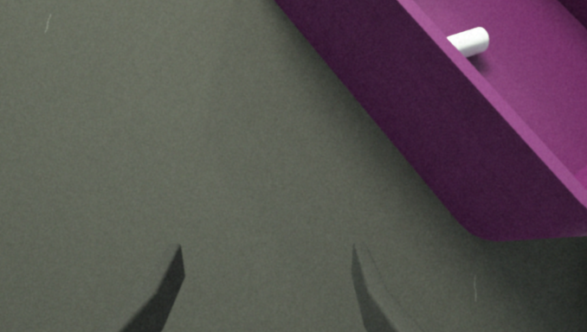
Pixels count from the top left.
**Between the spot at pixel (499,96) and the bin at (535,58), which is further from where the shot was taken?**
The bin at (535,58) is further away.

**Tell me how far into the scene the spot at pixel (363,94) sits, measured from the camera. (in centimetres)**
It's 20cm away.

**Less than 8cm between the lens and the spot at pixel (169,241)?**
no

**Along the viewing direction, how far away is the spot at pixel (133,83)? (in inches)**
About 8in from the camera.

